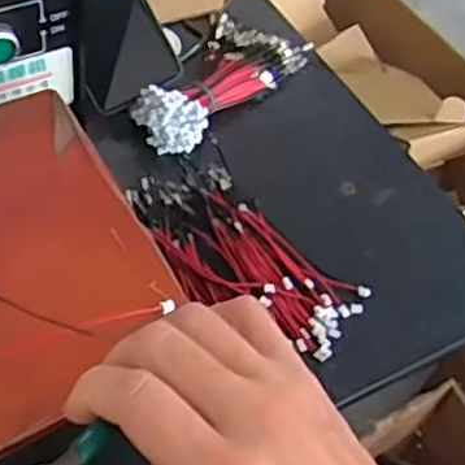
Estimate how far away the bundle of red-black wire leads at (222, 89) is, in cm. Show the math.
Edges: (155, 154), (291, 41)
Actual span ≈ 14.9 cm
Span in pixels = √((291 − 155)² + (154 − 41)²) = 177 px
Focal length ≈ 760 px
Depth = focal length × actual span / span in pixels = 760 × 14.9 / 177 = 64.0 cm
